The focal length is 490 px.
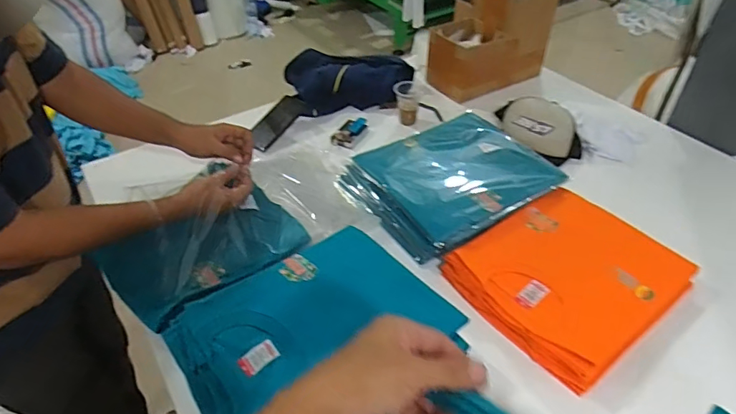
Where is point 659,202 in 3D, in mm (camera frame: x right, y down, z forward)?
(608, -10, 1032)

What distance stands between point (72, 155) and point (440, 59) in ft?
6.768

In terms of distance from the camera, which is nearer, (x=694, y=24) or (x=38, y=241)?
(x=38, y=241)

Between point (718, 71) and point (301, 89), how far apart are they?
0.947 m

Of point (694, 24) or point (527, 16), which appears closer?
point (694, 24)

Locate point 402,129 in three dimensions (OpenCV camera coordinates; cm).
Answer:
(8.4, -19.2, 121.9)

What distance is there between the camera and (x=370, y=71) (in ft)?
4.159

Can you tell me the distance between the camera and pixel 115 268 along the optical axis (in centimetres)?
79.7

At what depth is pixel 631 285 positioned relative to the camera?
801 millimetres

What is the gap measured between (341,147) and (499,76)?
1.588ft

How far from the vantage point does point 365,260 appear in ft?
2.606

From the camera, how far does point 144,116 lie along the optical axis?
34.95 inches

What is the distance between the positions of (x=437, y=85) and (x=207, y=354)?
0.902 m

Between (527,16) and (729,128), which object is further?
(527,16)

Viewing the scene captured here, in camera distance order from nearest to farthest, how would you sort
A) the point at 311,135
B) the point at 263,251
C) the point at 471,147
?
the point at 263,251 < the point at 471,147 < the point at 311,135

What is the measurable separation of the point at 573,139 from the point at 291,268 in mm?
700

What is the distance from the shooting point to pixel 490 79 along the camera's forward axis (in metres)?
1.301

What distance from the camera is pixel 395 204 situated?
930 mm

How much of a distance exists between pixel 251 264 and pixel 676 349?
0.699m

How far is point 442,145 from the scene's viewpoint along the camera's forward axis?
104.2 centimetres

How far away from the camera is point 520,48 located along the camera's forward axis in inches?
50.45

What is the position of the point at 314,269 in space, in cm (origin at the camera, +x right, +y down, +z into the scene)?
(-8.5, 9.9, 78.3)

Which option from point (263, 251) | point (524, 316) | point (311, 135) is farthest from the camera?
point (311, 135)
